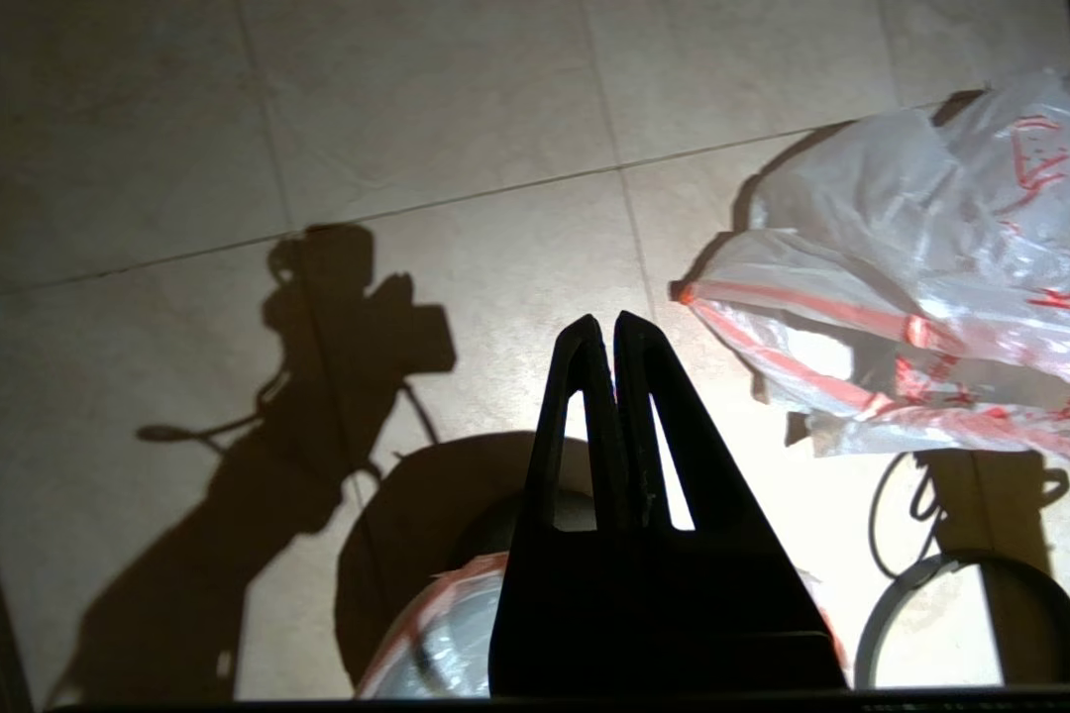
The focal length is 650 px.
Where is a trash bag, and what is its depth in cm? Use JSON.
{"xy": [905, 295], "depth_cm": 41.7}
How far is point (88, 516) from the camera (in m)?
0.56
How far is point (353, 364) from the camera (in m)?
0.57
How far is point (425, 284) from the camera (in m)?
0.58
